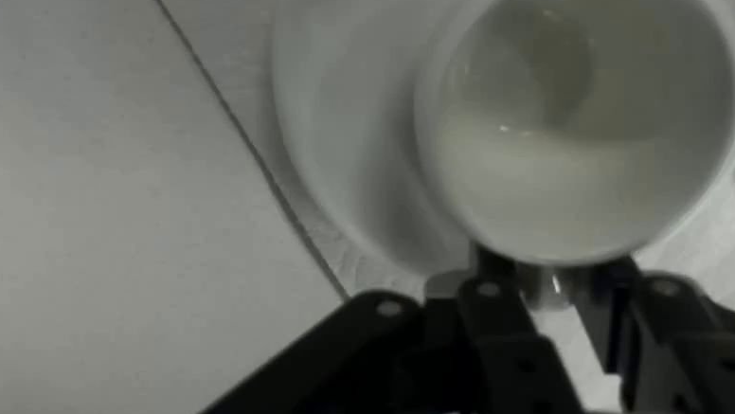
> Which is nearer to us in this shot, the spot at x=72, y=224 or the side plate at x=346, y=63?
side plate at x=346, y=63
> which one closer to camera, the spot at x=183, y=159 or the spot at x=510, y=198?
spot at x=510, y=198
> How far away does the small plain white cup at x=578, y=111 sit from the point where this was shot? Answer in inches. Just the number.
6.5
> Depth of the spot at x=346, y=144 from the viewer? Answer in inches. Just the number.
6.5
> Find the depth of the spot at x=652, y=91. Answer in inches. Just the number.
6.0
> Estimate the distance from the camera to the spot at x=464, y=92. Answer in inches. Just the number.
6.5
